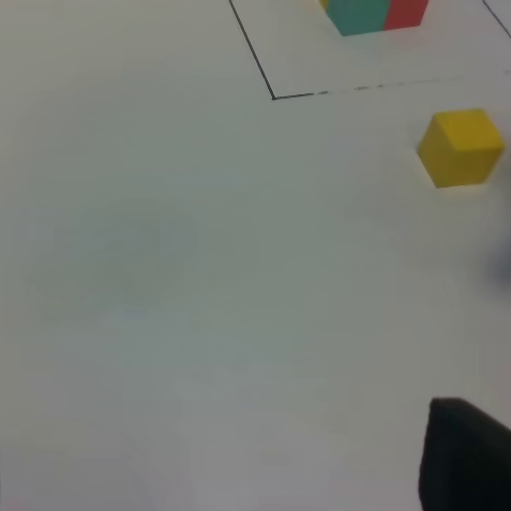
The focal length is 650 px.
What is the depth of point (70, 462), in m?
0.357
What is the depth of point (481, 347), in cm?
41.0
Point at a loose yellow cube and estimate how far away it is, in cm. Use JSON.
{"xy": [459, 146], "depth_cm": 45.9}
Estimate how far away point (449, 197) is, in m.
0.483
